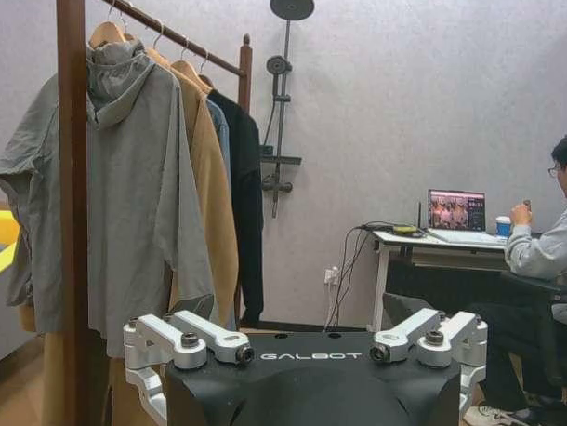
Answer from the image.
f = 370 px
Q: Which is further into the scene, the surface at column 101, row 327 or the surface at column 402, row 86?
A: Looks like the surface at column 402, row 86.
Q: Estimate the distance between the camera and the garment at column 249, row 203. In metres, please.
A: Around 1.14 meters.
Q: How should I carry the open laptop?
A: Close it, hold the base
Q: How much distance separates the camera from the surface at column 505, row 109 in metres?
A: It's 2.28 meters away.
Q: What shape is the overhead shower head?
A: The overhead shower head is round and flat.
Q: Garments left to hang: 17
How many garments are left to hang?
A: There are 17 garments left to hang.
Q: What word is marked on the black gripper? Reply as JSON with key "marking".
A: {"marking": "GALBOT"}
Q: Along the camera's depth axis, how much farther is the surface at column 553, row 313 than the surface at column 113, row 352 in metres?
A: Close to 0.57 meters.
